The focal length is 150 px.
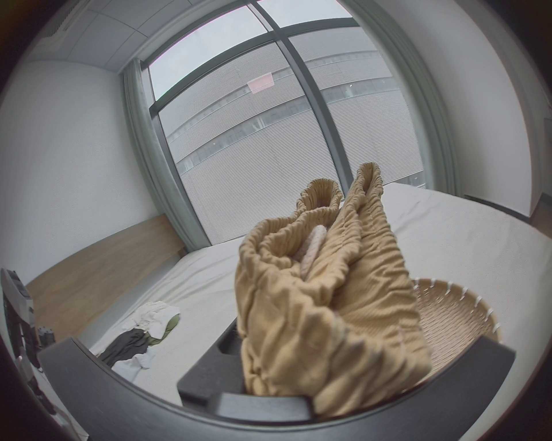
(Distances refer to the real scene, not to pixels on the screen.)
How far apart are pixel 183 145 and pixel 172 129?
0.255 metres

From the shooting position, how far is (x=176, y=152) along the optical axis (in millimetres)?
1241

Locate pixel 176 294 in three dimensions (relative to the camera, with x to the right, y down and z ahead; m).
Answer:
(-0.521, 0.386, 0.642)

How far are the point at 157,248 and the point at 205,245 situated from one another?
44.3 centimetres

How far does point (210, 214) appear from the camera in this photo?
1.375 metres

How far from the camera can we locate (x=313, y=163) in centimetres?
114.8

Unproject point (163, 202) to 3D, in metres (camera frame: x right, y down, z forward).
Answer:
(-1.056, -0.177, 1.201)

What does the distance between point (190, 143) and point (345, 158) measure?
1368mm

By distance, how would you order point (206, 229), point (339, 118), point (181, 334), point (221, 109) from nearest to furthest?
point (181, 334)
point (339, 118)
point (221, 109)
point (206, 229)

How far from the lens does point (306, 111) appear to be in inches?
40.57

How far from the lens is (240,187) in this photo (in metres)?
1.267

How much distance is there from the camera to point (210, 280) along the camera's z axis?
2.197 ft

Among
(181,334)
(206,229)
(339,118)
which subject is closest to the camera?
(181,334)

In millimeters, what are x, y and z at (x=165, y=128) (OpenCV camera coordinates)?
(-1146, -965, 1179)

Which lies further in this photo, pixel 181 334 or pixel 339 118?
pixel 339 118

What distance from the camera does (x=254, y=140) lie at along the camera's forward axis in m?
1.142

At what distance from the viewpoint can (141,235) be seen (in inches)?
37.91

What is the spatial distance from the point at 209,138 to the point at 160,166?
0.519 m

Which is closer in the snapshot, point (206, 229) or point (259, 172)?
point (259, 172)

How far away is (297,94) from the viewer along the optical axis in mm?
992

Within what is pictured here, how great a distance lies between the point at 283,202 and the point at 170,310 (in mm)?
1064

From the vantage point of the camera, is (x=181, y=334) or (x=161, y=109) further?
(x=161, y=109)

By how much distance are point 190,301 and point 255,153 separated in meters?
1.127
